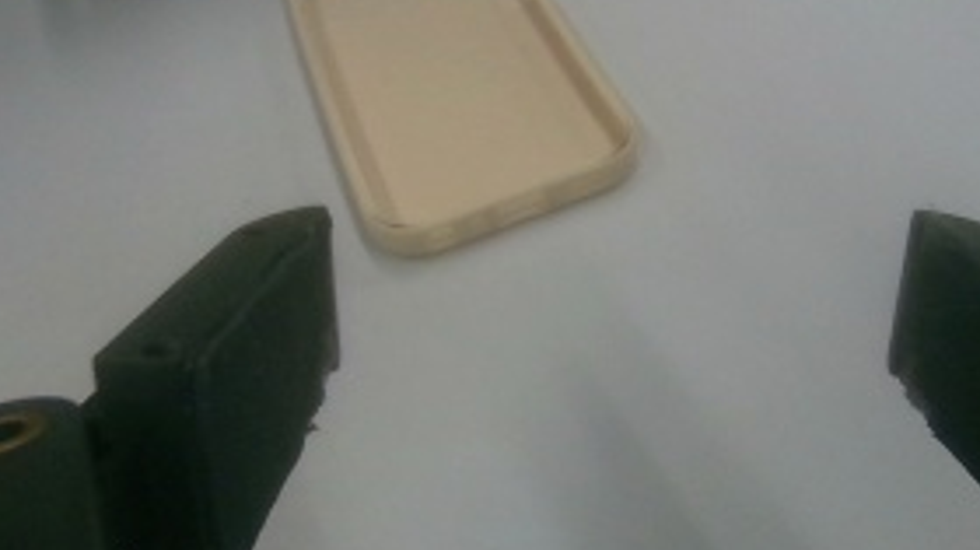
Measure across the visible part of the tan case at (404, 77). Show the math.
Actual size ≈ 8.5 cm
Opposite edges: (320, 108), (560, 21)
Size in the image = sqrt((560 - 320)^2 + (108 - 21)^2) = 255 px
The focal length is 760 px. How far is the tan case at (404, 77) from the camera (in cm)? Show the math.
Distance from the camera = focal length * actual size / size in the image = 760 * 8.5 / 255 = 25.3 cm
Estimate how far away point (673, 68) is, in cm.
24.7
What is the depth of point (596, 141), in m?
0.23
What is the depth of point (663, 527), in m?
0.16
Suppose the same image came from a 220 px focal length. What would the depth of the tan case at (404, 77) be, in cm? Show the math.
Distance from the camera = focal length * actual size / size in the image = 220 * 8.5 / 255 = 7.3 cm
